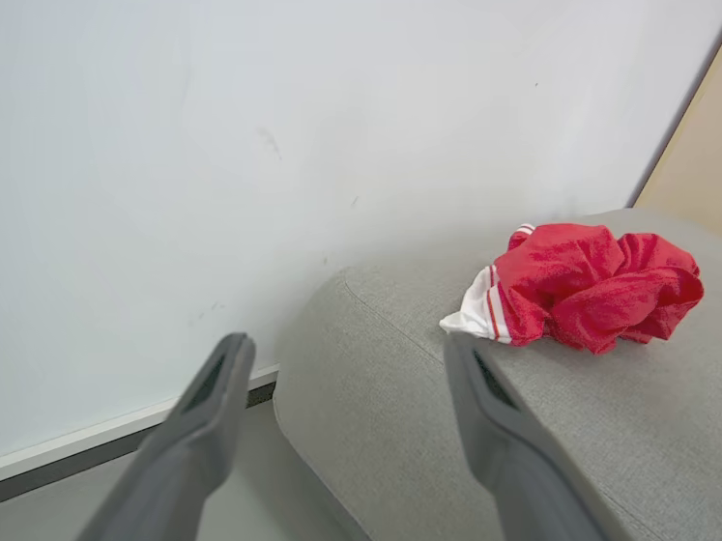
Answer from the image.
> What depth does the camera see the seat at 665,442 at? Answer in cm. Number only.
38.2
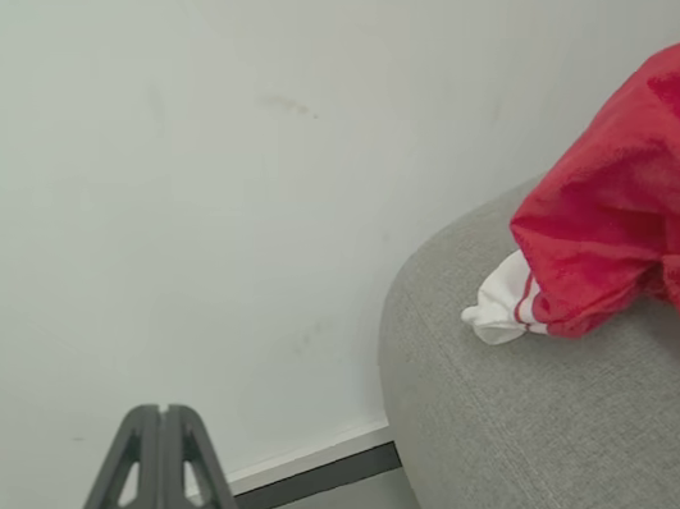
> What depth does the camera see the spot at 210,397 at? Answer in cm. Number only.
66.9
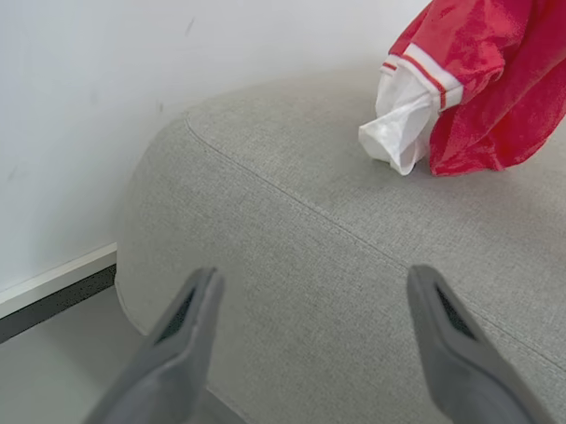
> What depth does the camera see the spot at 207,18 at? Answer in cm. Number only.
55.6
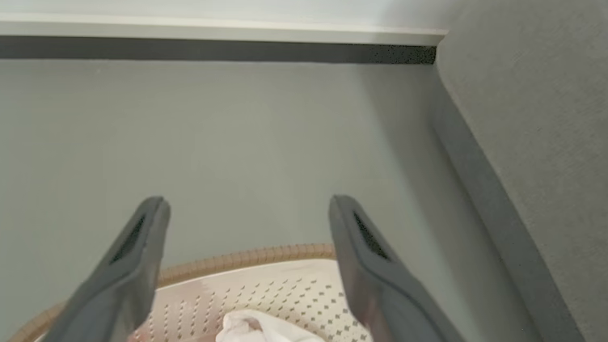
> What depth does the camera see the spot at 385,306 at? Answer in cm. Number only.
7.9
